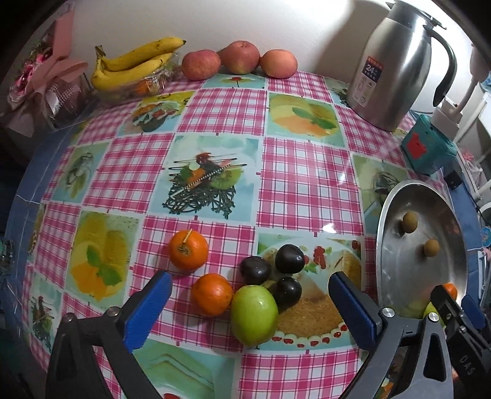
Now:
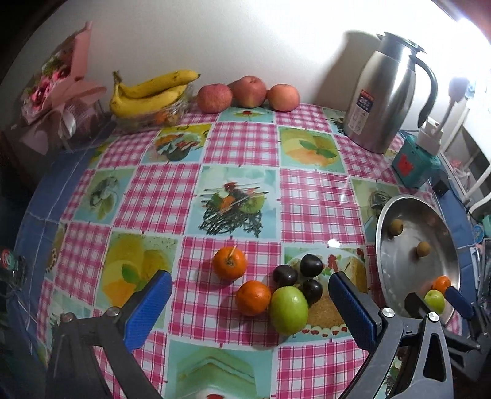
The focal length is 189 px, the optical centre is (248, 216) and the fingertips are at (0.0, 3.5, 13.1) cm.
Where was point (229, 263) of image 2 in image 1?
[183, 251]
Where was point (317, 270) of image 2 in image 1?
[297, 266]
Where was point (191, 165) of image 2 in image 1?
[164, 135]
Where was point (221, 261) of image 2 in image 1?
[174, 248]
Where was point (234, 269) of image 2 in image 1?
[188, 258]
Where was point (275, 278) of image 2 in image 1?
[242, 272]
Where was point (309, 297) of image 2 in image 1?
[282, 300]
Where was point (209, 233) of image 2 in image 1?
[173, 211]
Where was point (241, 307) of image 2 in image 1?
[194, 306]
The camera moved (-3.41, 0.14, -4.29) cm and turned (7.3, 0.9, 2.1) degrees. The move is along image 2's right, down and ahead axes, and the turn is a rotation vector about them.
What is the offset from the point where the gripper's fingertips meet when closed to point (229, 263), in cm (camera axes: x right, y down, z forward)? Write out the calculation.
Same point in image 1: (183, 251)
Lens distortion: small
Without the rotation = (183, 251) rotated by (-7.3, -0.9, -2.1) degrees = (179, 279)
Shift in x = 179 - 229 = -50 px
Pixels from centre = 179 - 248 = -69 px
Depth = (focal length * move right - pixels from centre * move ahead) / shift = (189 * (-3.41) - (-69) * (-4.29)) / (-50) = (-644.49 - 296.01) / (-50) = -940.5 / (-50) = 18.8 cm
Right of the camera: about -2.0 cm
Down from the camera: about 4.8 cm
From the fingertips = (right, down, depth) - fingertips = (-2.0, 4.8, 18.8) - (0.0, 3.5, 13.1) = (-2.0, 1.3, 5.7) cm
Is that point where the fingertips would close? no
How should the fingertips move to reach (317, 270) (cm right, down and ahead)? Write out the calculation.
Same point in image 1: (297, 266)
Lens distortion: too large to triangulate
Depth by eye: about 18.9 cm
Right of the camera: about 7.4 cm
Down from the camera: about 5.9 cm
From the fingertips = (right, down, depth) - fingertips = (7.4, 5.9, 18.9) - (0.0, 3.5, 13.1) = (7.4, 2.4, 5.8) cm
Is that point where the fingertips would close? no
